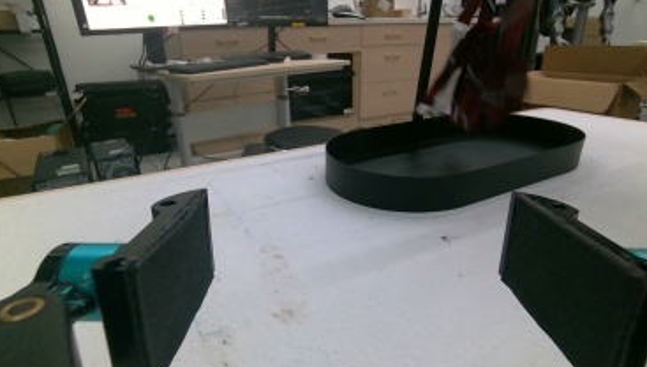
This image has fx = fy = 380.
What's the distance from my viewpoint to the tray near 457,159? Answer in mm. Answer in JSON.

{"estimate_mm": 432}

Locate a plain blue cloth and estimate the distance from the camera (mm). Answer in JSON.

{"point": null, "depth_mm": null}

